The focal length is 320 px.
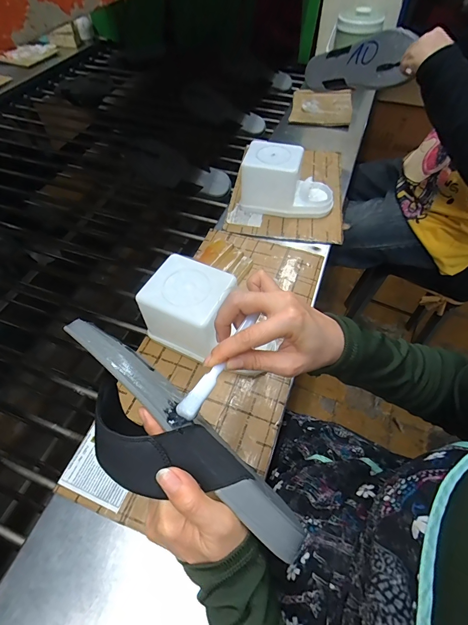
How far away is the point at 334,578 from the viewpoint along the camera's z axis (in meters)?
0.32

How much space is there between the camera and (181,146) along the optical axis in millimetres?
944

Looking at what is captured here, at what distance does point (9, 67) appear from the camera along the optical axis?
3.905 ft

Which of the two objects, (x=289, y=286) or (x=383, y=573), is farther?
(x=289, y=286)

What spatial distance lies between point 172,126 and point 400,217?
2.290 ft

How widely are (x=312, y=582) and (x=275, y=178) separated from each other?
61.5 centimetres

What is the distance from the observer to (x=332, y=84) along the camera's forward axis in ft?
2.66

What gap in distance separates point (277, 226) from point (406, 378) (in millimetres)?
426

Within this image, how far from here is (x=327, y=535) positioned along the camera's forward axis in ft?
1.15

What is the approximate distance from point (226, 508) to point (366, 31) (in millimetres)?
1291

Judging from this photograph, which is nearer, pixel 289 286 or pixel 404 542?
pixel 404 542

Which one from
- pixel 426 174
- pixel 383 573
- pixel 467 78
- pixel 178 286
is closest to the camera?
pixel 383 573

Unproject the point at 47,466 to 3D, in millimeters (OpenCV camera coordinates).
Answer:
(-404, 332, 689)

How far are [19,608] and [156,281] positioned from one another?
37.8cm

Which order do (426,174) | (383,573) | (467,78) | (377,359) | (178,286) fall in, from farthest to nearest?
(426,174), (467,78), (178,286), (377,359), (383,573)

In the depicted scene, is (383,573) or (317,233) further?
(317,233)

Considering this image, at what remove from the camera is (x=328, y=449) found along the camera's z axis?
18.96 inches

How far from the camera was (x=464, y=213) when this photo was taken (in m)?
0.69

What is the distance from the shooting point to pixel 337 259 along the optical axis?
932 mm

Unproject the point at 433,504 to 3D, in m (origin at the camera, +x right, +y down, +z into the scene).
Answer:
(0.135, 0.130, 0.216)

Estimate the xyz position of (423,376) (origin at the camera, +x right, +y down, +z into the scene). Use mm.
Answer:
(202, 68, 339)

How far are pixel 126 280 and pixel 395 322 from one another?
3.848 feet

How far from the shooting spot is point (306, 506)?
16.01 inches
